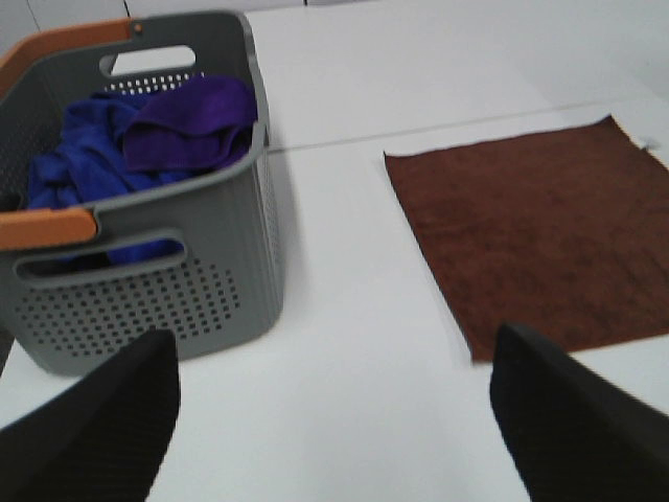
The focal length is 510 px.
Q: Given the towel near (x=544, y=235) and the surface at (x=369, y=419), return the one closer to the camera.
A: the surface at (x=369, y=419)
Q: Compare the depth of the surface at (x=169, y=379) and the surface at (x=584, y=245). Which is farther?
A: the surface at (x=584, y=245)
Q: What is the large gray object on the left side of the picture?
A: A plastic laundry basket
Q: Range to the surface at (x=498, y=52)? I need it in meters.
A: 0.919 metres
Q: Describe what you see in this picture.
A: A gray plastic basket with orange handle parts holds blue and purple fabric on a white surface. A brown cloth is spread flat to its right. Two dark gripper fingers show at the bottom of the view.
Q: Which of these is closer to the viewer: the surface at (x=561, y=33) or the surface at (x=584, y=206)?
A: the surface at (x=584, y=206)
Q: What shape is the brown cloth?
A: Rectangular
